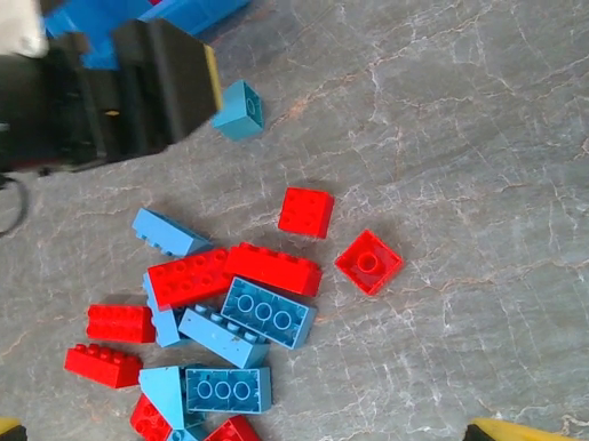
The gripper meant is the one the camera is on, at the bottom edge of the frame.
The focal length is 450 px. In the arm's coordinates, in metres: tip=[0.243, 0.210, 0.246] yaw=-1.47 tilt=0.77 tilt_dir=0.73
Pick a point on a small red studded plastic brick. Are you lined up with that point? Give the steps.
Small red studded plastic brick: pixel (369, 263)
Going straight down, the gripper lands at: (416, 368)
Gap right in the image ≈ -0.023 m
Gap up in the image ≈ 0.069 m
Image right, in the arm's axes = (cos(yaw), sin(yaw)) = (cos(-1.47), sin(-1.47)) = (0.101, -0.995)
Image up, in the arm's axes = (-sin(yaw), cos(yaw)) = (0.995, 0.101)
Move = gap right * image right + gap up * image up = -0.023 * (0.101, -0.995) + 0.069 * (0.995, 0.101) = (0.066, 0.030) m
New position = tip + move = (0.243, 0.210) + (0.066, 0.030) = (0.309, 0.240) m
Distance to move = sqrt(0.066^2 + 0.030^2) = 0.072 m
Lined up (within 0.02 m)? 0.072 >= 0.02, so no
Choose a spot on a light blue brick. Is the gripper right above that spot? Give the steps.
Light blue brick: pixel (278, 319)
Going straight down, the gripper lands at: (416, 368)
Gap right in the image ≈ -0.089 m
Gap up in the image ≈ 0.033 m
Image right, in the arm's axes = (cos(yaw), sin(yaw)) = (cos(-1.47), sin(-1.47)) = (0.101, -0.995)
Image up, in the arm's axes = (-sin(yaw), cos(yaw)) = (0.995, 0.101)
Move = gap right * image right + gap up * image up = -0.089 * (0.101, -0.995) + 0.033 * (0.995, 0.101) = (0.024, 0.092) m
New position = tip + move = (0.243, 0.210) + (0.024, 0.092) = (0.267, 0.302) m
Distance to move = sqrt(0.024^2 + 0.092^2) = 0.095 m
Lined up (within 0.02 m)? 0.095 >= 0.02, so no
